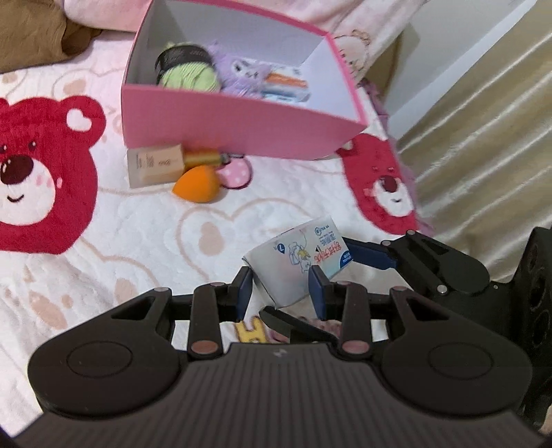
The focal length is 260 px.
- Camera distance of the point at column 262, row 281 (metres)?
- ~0.148 metres
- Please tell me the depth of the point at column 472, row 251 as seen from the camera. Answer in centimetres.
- ~58.7 centimetres
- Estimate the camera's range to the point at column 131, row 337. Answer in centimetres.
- ~6.0 centimetres
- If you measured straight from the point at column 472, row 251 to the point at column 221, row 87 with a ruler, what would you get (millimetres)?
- ~734 millimetres
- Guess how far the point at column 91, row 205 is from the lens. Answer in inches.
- ~8.2 inches
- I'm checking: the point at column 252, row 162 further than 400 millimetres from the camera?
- No
